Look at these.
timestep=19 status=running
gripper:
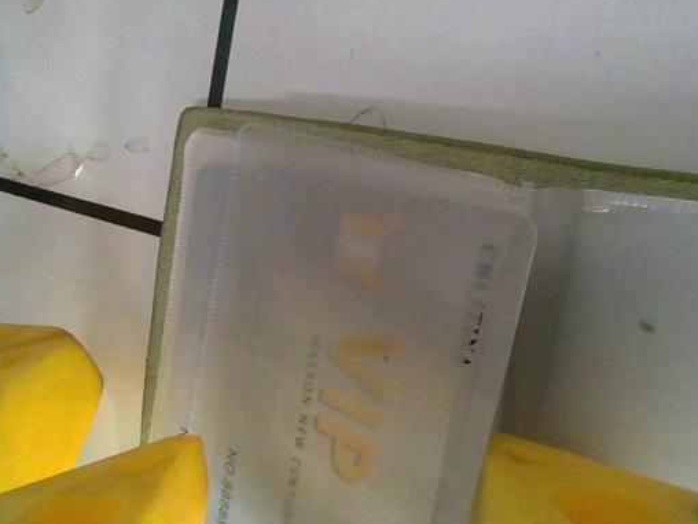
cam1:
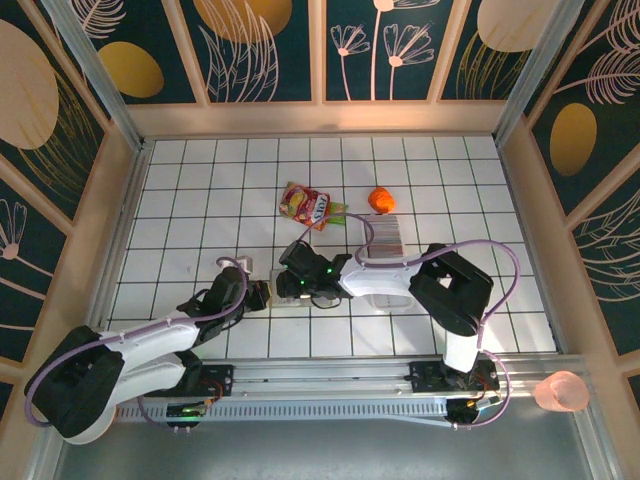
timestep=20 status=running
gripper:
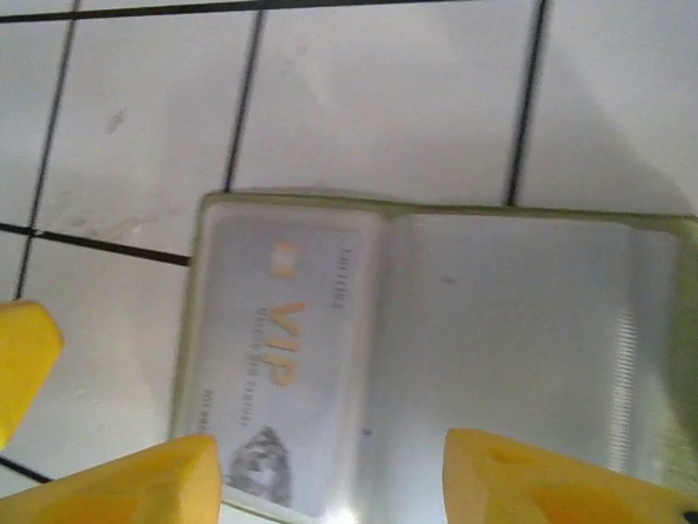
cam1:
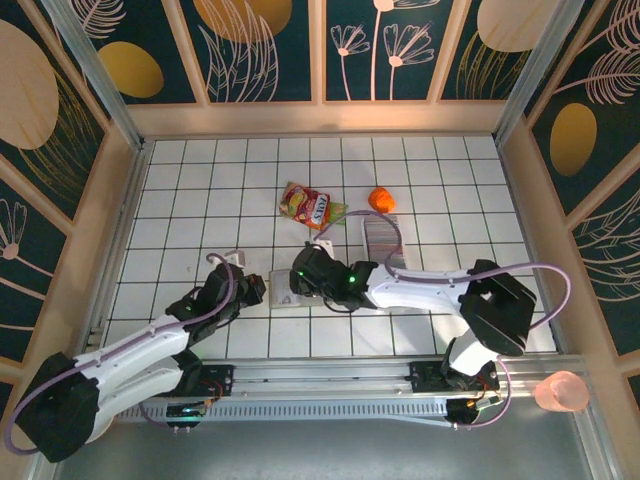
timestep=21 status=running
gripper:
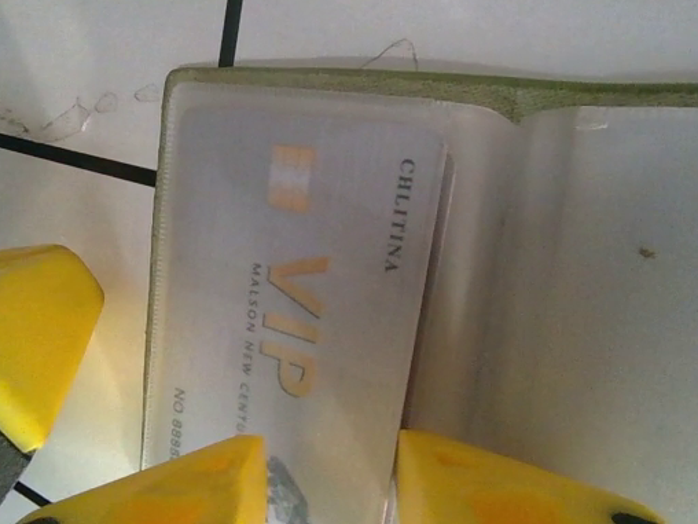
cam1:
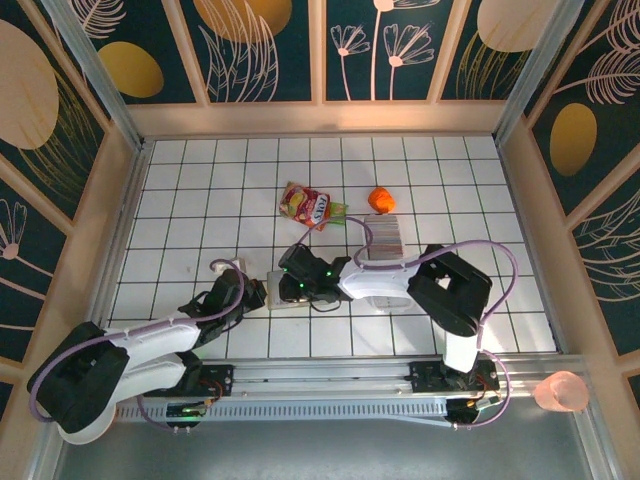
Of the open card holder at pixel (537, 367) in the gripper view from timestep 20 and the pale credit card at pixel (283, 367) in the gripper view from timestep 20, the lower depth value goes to the open card holder.
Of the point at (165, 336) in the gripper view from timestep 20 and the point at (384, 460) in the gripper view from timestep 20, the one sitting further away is the point at (165, 336) in the gripper view from timestep 20.
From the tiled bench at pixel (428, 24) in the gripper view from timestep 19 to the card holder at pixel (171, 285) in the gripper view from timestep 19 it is 0.074 m.
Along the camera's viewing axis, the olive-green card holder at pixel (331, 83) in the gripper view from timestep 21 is 0.095 m out.
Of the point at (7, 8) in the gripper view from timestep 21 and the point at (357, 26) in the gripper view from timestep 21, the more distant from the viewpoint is the point at (7, 8) in the gripper view from timestep 21.
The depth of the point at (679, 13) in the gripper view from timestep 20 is 0.153 m.
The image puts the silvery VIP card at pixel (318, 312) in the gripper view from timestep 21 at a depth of 0.096 m.
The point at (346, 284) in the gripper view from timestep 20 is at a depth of 0.165 m.
